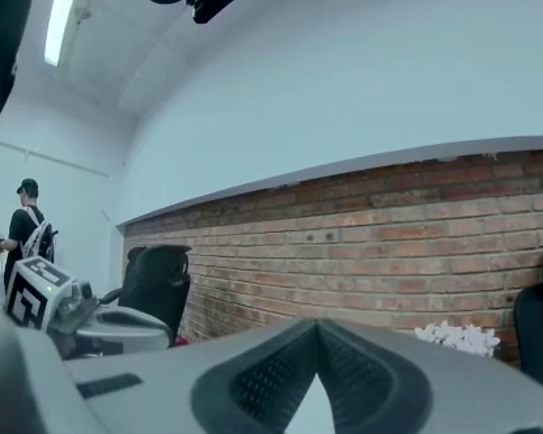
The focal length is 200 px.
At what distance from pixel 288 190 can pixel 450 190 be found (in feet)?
2.114

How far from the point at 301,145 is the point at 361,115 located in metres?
0.242

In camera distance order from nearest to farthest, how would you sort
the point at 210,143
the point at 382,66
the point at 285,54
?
the point at 382,66, the point at 285,54, the point at 210,143

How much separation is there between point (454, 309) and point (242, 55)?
1801 mm

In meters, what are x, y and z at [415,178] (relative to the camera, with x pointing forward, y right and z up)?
(0.554, 0.484, 0.136)

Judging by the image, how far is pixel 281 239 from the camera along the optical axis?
2.826 ft

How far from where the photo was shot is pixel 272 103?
2.827 feet

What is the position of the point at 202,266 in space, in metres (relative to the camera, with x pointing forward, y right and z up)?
(1.208, -0.433, -0.300)

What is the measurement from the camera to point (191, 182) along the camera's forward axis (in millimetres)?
1193

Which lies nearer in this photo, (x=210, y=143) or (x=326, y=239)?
(x=326, y=239)

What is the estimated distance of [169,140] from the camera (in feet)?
5.349

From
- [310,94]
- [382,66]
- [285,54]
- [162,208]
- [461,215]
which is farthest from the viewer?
[162,208]

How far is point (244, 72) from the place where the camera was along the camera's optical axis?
110.6 cm

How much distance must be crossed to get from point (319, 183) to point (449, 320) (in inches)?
27.06

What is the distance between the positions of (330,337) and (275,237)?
0.799m

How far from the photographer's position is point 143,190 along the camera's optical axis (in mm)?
1861

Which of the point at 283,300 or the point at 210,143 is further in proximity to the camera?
the point at 210,143

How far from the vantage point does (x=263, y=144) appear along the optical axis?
84.1 centimetres

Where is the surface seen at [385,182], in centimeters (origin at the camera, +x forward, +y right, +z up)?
(62.0, 40.0, 12.6)

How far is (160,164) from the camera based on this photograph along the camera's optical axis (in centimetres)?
165.6

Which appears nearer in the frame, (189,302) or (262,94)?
(262,94)

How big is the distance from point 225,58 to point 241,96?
2.242 ft

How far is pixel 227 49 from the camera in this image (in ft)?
4.588
